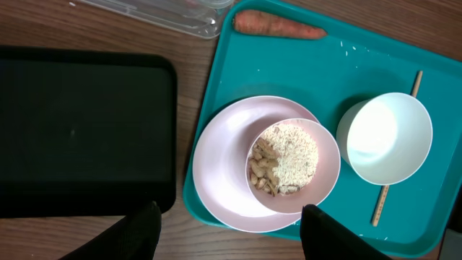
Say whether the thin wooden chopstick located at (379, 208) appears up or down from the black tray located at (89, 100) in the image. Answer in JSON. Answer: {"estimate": "down"}
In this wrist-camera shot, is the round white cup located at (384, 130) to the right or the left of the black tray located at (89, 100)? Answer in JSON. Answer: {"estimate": "right"}
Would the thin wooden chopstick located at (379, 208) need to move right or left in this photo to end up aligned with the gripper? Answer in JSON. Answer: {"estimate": "left"}
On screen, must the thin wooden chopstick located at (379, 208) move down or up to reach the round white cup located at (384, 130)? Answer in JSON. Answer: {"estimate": "up"}
